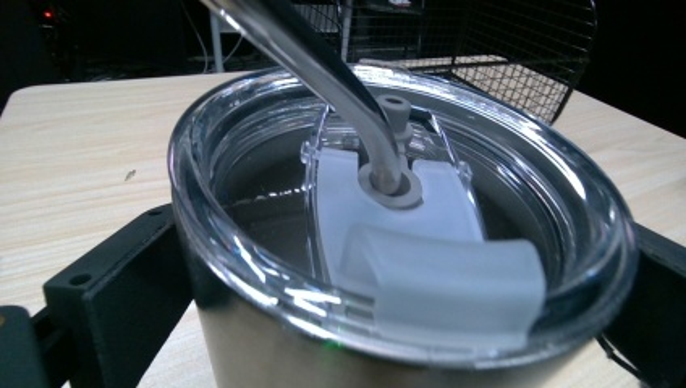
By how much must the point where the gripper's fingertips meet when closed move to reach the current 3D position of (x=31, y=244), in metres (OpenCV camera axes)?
(-0.227, 0.028, 0.129)

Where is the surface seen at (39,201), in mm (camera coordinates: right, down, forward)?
(-240, 5, 276)

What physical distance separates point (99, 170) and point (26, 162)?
0.215 ft

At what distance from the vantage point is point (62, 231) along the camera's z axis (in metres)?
0.254

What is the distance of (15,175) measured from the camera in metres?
0.296

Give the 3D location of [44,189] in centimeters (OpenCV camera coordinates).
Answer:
(-24.5, -0.4, 28.6)

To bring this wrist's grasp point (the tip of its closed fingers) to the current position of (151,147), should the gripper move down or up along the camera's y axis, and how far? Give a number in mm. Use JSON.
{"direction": "up", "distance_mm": 53}

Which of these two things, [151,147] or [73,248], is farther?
[151,147]

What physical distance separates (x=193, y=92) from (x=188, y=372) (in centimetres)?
35.5

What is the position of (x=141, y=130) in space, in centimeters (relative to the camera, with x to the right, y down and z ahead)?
(-21.3, -6.8, 36.8)

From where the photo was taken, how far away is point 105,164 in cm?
31.9

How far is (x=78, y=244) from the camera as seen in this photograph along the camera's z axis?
0.246 metres

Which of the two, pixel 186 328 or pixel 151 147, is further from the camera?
pixel 151 147

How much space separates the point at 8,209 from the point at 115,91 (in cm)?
21.8

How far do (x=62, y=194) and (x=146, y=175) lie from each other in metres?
0.063

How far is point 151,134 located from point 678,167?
25.04 inches

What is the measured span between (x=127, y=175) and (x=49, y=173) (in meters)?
0.063

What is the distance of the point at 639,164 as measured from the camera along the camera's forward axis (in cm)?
44.2

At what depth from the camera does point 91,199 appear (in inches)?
11.10

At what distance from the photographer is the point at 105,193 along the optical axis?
0.948 feet

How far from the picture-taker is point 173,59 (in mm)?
1758

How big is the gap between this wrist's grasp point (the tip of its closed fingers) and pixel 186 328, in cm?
16.1

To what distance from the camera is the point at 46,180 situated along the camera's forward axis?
0.295m
